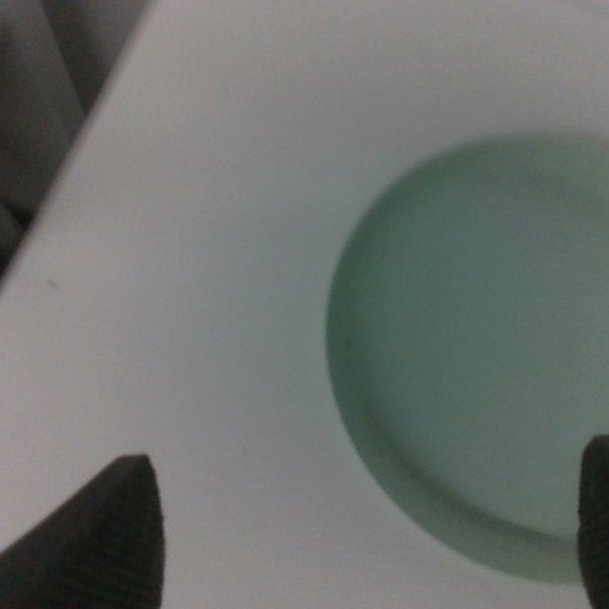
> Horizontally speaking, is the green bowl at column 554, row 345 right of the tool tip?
Yes
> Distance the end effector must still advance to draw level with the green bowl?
About 203 millimeters
